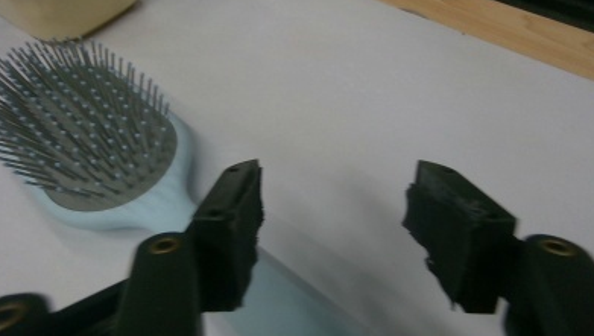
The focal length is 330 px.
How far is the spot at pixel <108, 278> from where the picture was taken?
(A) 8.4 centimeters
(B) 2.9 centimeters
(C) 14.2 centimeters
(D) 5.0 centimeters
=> C
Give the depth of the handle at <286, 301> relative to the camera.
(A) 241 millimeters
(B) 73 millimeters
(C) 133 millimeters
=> C
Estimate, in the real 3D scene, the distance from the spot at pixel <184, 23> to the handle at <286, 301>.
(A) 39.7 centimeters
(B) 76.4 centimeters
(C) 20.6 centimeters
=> C
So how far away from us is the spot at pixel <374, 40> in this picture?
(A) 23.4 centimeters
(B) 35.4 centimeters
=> A
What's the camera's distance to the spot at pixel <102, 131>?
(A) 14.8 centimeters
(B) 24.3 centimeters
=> A
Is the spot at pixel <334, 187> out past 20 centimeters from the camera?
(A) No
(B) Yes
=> A
